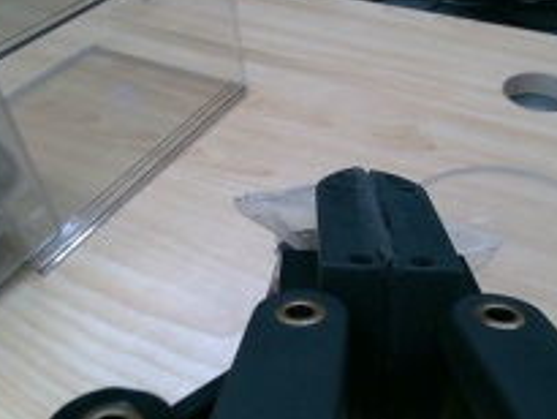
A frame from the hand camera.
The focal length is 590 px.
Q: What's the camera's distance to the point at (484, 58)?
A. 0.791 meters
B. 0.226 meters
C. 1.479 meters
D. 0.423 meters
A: D.
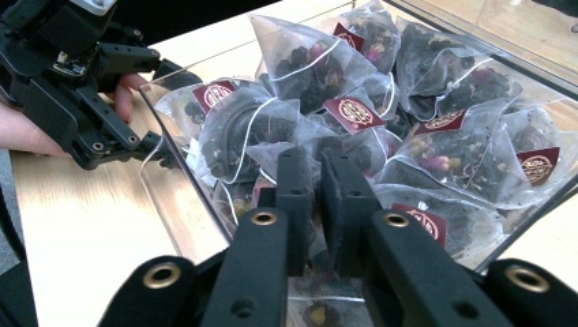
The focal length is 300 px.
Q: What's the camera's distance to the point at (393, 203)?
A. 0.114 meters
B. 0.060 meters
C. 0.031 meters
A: A.
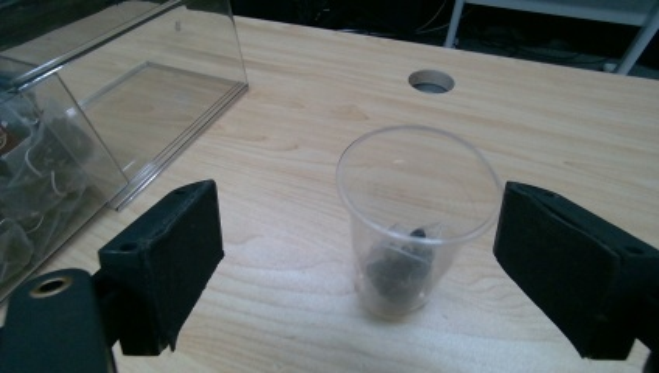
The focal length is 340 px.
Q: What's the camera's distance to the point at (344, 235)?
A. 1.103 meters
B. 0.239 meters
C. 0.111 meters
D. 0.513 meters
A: B.
